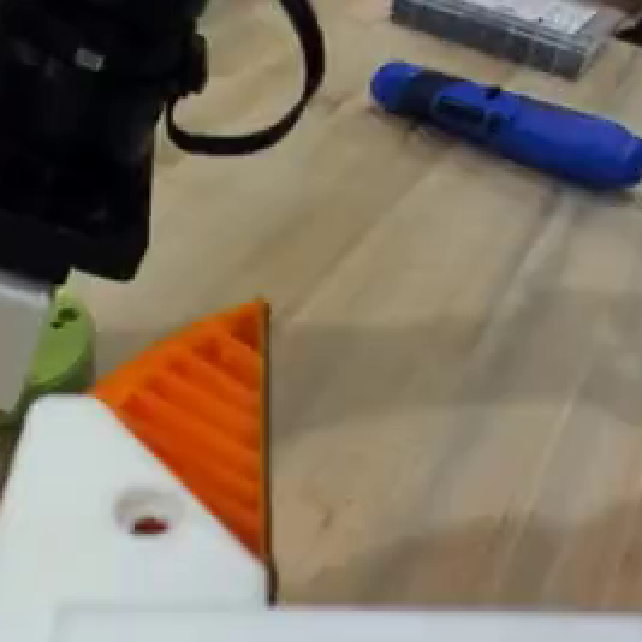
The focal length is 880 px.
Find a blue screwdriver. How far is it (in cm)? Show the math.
Pixel: (544, 135)
Opposite edges: (512, 161), (530, 98)
Size in pixels = √((530 - 512)² + (161 - 98)²) = 66 px
True size ≈ 4.5 cm
Depth = focal length × true size / size in pixels = 880 × 4.5 / 66 = 60.0 cm
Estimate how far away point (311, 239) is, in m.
0.520
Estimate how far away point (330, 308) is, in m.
0.469
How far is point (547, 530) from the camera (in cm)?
36.8
